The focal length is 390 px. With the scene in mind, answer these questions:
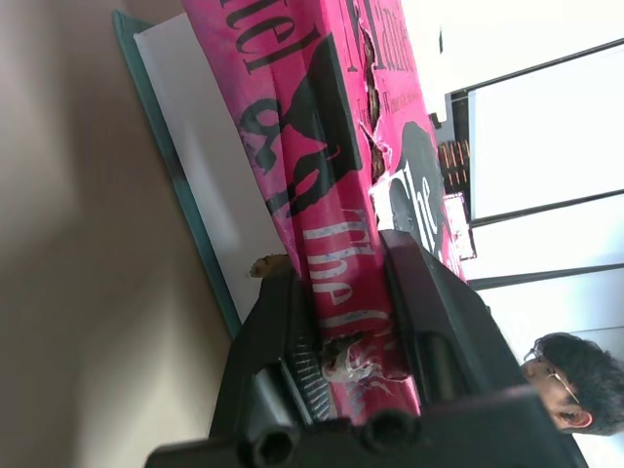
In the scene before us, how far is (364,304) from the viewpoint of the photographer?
0.076 m

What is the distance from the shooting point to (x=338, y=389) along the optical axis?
85mm

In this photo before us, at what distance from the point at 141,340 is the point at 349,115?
0.084 metres

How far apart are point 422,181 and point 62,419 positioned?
0.434ft

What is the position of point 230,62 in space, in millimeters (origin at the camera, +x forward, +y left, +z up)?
(70, 15, 32)

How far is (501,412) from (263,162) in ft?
0.182

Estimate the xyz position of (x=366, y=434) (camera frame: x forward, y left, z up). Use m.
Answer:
(0.052, -0.007, -0.027)

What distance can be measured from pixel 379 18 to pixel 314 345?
0.341 feet

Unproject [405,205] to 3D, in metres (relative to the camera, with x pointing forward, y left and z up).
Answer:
(0.126, -0.030, 0.010)

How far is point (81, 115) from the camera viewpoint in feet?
0.342

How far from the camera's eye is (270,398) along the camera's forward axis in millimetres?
66

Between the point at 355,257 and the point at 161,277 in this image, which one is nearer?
the point at 355,257

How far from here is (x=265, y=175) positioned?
2.89 inches

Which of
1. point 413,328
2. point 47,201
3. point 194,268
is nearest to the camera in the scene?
point 413,328

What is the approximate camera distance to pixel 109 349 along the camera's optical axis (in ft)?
0.321

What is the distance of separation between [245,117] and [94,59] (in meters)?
0.073

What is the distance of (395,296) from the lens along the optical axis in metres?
0.071

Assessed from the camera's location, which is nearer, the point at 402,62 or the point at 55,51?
the point at 55,51

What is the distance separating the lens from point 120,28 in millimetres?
123

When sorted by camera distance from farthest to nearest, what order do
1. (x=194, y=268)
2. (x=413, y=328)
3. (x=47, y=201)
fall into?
(x=194, y=268) > (x=47, y=201) > (x=413, y=328)

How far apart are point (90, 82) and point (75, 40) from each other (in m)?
0.012

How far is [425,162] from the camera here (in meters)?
0.157

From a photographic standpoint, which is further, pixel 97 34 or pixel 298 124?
pixel 97 34
